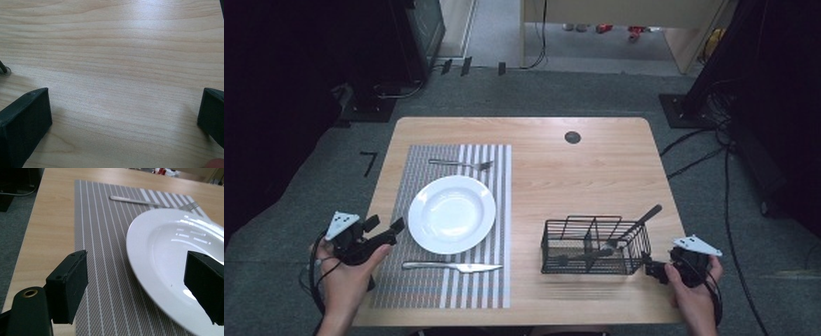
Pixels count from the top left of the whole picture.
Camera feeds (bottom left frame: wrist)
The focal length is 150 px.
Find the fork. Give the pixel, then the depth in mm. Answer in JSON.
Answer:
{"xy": [134, 201], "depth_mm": 314}

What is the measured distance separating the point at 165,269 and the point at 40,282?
0.15 m

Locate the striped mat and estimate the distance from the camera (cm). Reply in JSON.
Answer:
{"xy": [104, 255], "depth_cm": 21.0}

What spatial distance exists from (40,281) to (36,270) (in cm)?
1.6

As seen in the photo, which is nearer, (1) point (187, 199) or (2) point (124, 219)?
(2) point (124, 219)

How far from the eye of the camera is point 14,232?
108.5cm

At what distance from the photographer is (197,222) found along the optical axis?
0.25m

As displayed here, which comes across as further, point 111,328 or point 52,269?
point 52,269

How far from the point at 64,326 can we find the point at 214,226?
0.27m

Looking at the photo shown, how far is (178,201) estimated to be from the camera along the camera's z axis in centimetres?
36.4

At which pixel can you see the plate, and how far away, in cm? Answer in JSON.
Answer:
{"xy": [170, 265], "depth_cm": 21.1}

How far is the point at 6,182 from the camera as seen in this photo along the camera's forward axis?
1.39 meters

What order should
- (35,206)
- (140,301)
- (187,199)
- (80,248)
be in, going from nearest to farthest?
1. (140,301)
2. (80,248)
3. (35,206)
4. (187,199)

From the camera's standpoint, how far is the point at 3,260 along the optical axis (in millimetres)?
930

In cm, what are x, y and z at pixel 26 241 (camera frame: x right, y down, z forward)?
(-10.8, -1.3, 20.1)

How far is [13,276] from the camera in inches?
6.61

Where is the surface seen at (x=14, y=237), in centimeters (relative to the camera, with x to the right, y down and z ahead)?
(-64.1, -9.6, 105.3)

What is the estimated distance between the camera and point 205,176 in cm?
169.6

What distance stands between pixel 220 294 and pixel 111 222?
8.30 inches

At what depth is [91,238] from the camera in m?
0.23
